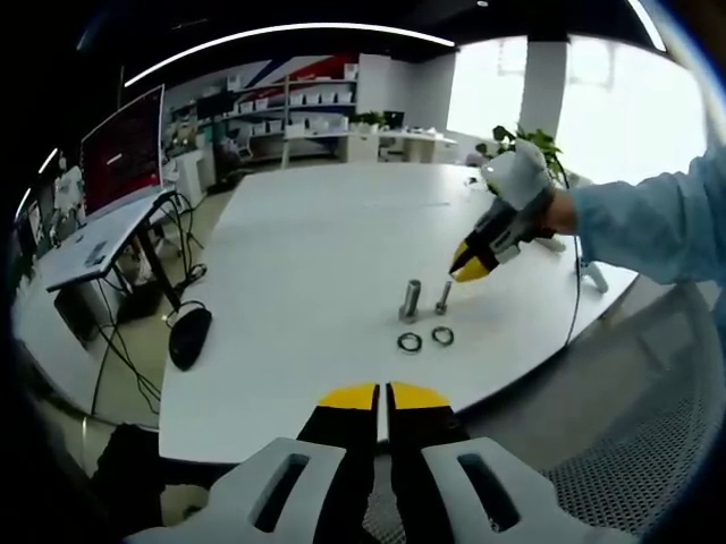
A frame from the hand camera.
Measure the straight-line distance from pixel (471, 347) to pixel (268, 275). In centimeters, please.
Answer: The direct distance between pixel (471, 347) and pixel (268, 275) works out to 37.8 cm.
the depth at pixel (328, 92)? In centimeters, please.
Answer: Seen from the camera, pixel (328, 92) lies at a depth of 402.1 cm.
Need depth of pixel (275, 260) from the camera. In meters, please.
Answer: The z-distance from the camera to pixel (275, 260) is 0.468 m.
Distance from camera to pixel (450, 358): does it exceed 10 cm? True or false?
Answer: true
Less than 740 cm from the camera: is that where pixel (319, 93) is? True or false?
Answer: true
